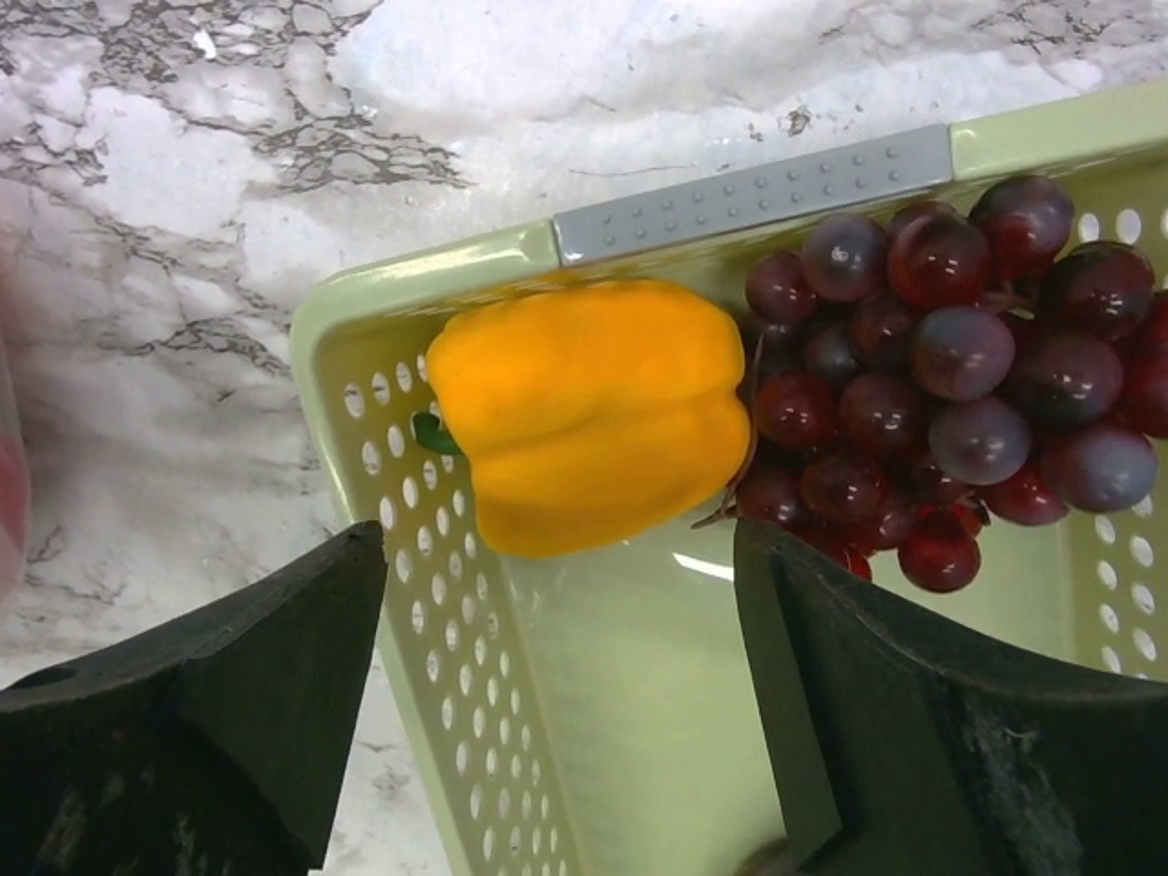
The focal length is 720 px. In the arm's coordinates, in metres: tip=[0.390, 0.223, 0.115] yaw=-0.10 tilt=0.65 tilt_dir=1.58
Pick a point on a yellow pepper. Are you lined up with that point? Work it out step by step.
Yellow pepper: at (597, 420)
Spot straight below the gripper: (576, 499)
Error right in the picture ≈ 0.005 m
Error up in the picture ≈ 0.019 m
Picture right, in the arm's axes = (cos(yaw), sin(yaw)) = (cos(-0.10), sin(-0.10)) = (0.995, -0.100)
Picture up, in the arm's axes = (-sin(yaw), cos(yaw)) = (0.100, 0.995)
Move = error right × picture right + error up × picture up = 0.005 × (0.995, -0.100) + 0.019 × (0.100, 0.995) = (0.007, 0.018) m
Goal = tip + move = (0.390, 0.223) + (0.007, 0.018) = (0.397, 0.241) m
Distance to move = √(0.007² + 0.018²) = 0.019 m
Lined up (within 0.02 m)? 0.019 < 0.02, so yes
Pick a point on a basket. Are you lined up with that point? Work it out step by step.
Basket: at (577, 707)
Spot straight below the gripper: (576, 499)
Error right in the picture ≈ -0.011 m
Error up in the picture ≈ -0.106 m
Picture right, in the arm's axes = (cos(yaw), sin(yaw)) = (cos(-0.10), sin(-0.10)) = (0.995, -0.100)
Picture up, in the arm's axes = (-sin(yaw), cos(yaw)) = (0.100, 0.995)
Move = error right × picture right + error up × picture up = -0.011 × (0.995, -0.100) + (-0.106) × (0.100, 0.995) = (-0.022, -0.104) m
Goal = tip + move = (0.390, 0.223) + (-0.022, -0.104) = (0.368, 0.119) m
Distance to move = √((-0.022)² + (-0.104)²) = 0.106 m
Lined up (within 0.02 m)? 0.106 ≥ 0.02, so no
